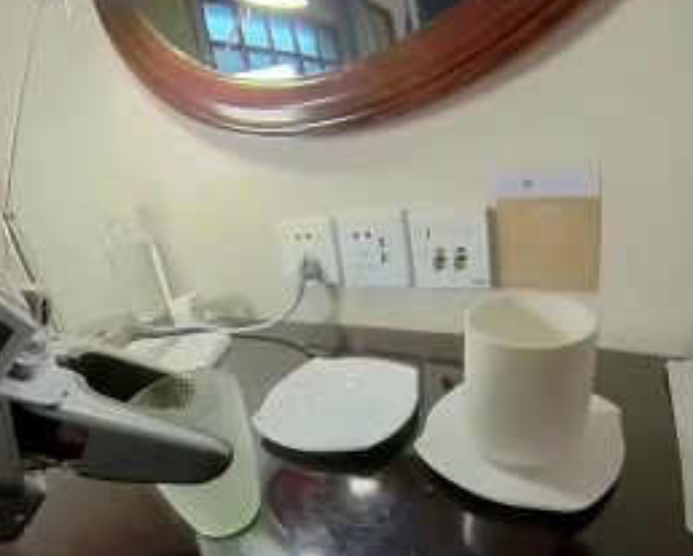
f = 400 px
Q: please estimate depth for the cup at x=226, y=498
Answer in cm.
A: 20.5 cm
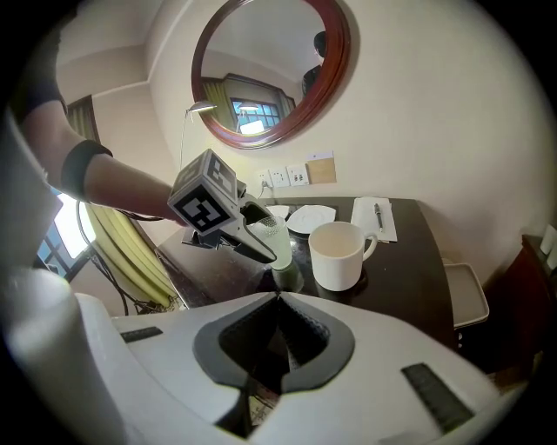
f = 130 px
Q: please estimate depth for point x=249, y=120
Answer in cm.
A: 46.7 cm
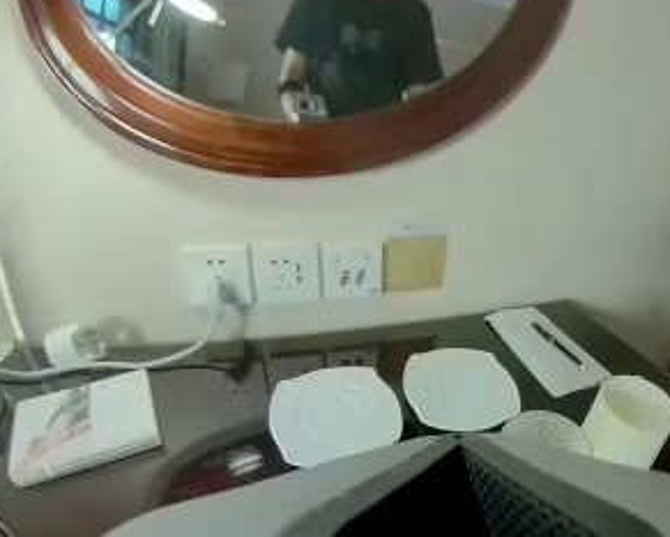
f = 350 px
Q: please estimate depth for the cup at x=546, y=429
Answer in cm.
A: 24.4 cm
